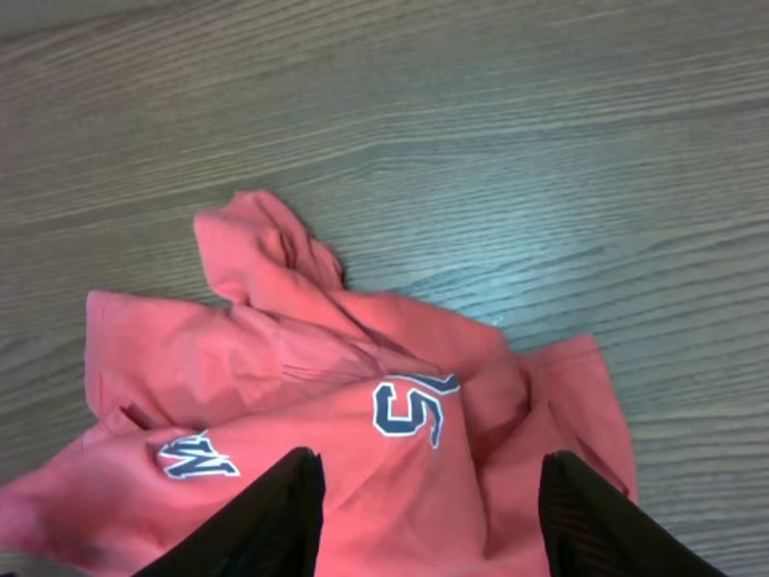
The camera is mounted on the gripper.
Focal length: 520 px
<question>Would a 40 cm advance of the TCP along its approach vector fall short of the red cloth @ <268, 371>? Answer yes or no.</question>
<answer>no</answer>
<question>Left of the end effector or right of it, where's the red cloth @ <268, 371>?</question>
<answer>Left.</answer>
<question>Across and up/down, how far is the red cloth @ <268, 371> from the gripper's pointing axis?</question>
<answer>Left by 11.1 cm, then down by 12.7 cm.</answer>
